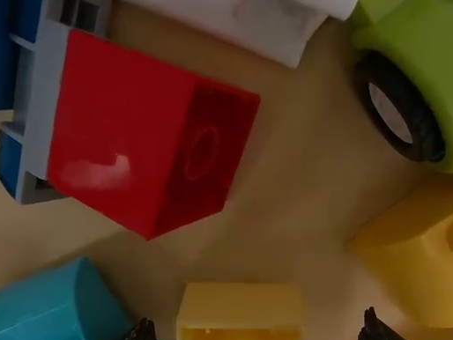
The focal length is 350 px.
Scanning the image column by column from right to left, which do you reach first, the red block at [129, 141] or the teal block at [51, 327]?
The red block.
Moving a pointer leftward across the image, is the teal block at [51, 327] reached after the red block at [129, 141]?
Yes.
If a waterline drawn on the image rose steadily from its bottom edge, which of the red block at [129, 141] or the teal block at [51, 327] would it reach last?
The red block.
